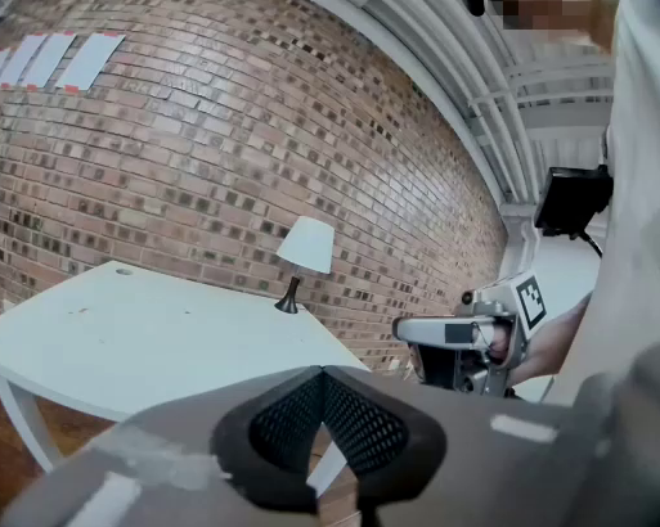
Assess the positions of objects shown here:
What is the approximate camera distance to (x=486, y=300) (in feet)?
0.688

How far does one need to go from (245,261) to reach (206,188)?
12.65 inches

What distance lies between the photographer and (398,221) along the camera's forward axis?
1122 millimetres

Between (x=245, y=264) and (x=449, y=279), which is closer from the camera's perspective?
(x=245, y=264)

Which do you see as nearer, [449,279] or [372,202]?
[372,202]

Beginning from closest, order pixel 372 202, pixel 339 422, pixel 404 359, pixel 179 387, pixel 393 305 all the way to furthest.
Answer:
pixel 339 422
pixel 179 387
pixel 372 202
pixel 393 305
pixel 404 359

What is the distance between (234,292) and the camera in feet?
2.344

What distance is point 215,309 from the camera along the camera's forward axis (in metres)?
0.508

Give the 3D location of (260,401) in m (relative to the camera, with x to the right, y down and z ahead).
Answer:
(-0.028, 0.057, 0.067)

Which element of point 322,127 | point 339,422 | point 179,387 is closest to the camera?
point 339,422

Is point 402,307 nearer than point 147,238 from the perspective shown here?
No

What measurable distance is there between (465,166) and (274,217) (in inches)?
67.51

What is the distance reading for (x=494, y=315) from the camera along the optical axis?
0.185m

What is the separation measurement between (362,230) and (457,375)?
2.802 feet

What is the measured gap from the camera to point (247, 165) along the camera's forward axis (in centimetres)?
67.4

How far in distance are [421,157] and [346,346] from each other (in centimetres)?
129.3

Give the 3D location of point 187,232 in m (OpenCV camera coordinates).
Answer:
(-0.525, -0.120, 0.610)

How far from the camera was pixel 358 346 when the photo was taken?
1.152 metres

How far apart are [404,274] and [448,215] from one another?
2.138 feet

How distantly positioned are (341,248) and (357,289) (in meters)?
0.256

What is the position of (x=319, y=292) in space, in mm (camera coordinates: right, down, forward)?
(-49, 142, 942)

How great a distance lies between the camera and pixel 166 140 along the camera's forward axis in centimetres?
50.4

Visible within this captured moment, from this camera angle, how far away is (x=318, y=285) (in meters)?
0.931
